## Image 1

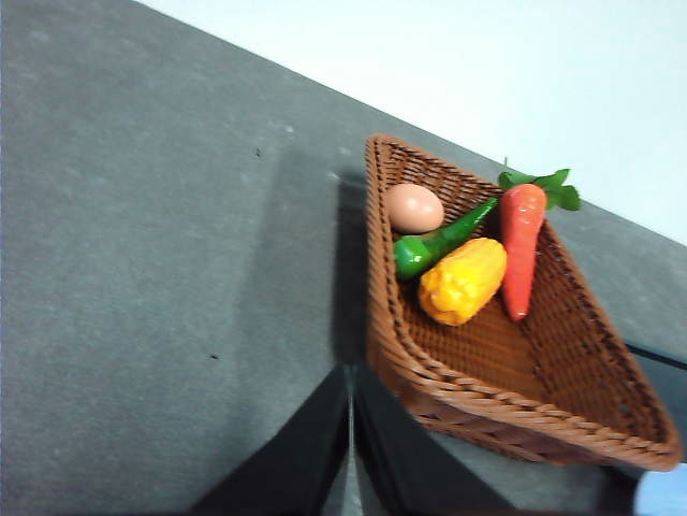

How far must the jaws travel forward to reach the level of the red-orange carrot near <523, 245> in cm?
30.3cm
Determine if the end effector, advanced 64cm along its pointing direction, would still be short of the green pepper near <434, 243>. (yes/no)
no
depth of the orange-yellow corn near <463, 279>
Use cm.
32.8cm
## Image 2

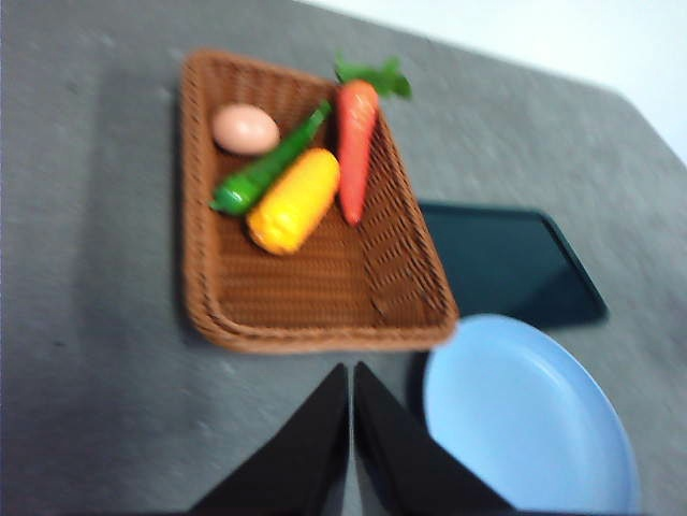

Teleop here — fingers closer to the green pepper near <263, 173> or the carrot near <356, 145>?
the green pepper
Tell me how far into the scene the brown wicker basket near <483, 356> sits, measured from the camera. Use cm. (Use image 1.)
35.4cm
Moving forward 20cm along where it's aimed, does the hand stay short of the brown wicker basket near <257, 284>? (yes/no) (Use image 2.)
yes
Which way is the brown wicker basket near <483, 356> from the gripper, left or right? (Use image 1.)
right
